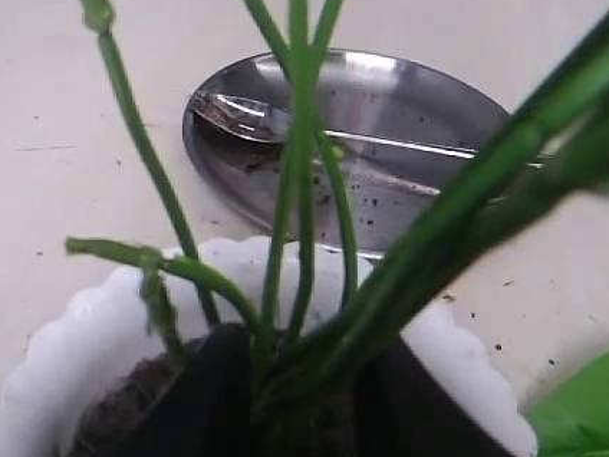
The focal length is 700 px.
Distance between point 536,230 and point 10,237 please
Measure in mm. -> 255 mm.
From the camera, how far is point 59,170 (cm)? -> 35.1 cm.
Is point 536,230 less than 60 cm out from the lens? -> Yes.
